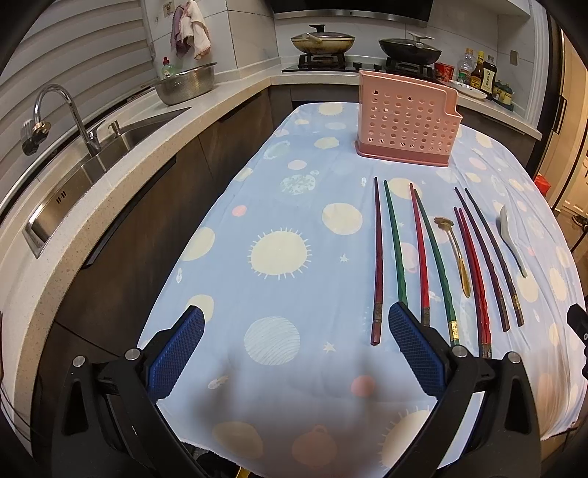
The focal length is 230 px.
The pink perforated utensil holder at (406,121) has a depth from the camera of 11.7 inches.
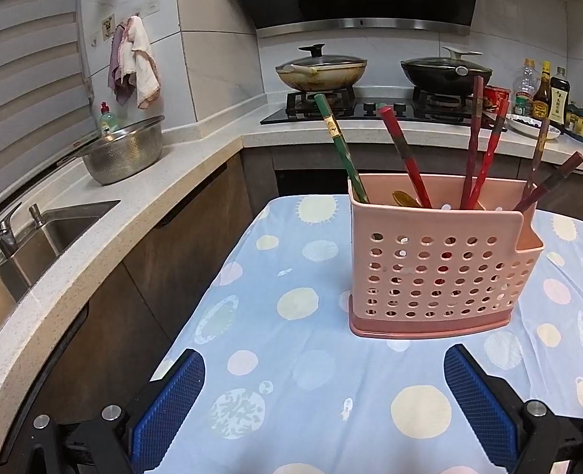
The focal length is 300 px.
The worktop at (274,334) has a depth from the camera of 11.5 inches.
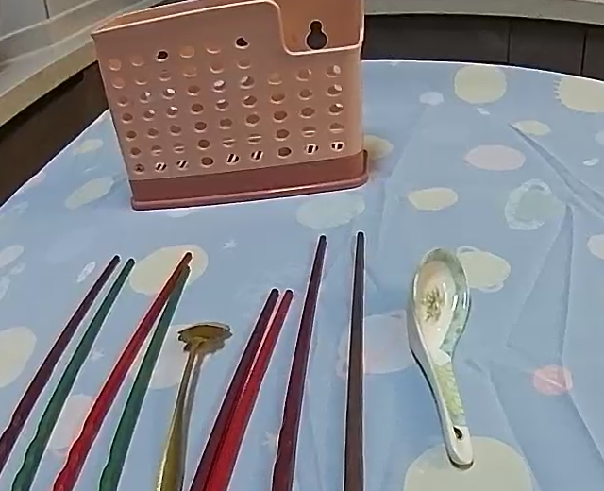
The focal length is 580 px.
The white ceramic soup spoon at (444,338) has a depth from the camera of 10.9 inches.
